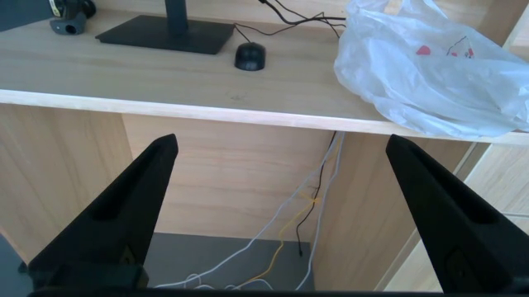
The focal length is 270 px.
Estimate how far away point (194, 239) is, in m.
1.179
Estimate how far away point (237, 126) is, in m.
0.886
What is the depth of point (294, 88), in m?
0.403
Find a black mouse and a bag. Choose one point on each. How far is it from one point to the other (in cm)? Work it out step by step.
Black mouse: pixel (250, 56), depth: about 44.1 cm
Bag: pixel (441, 81), depth: about 27.4 cm
Offset across the image: about 21.8 cm
Depth offset = 44.1 - 27.4 = 16.7 cm
Total distance = sqrt(offset across the image^2 + depth offset^2) = sqrt(21.8^2 + 16.7^2) = 27.5 cm
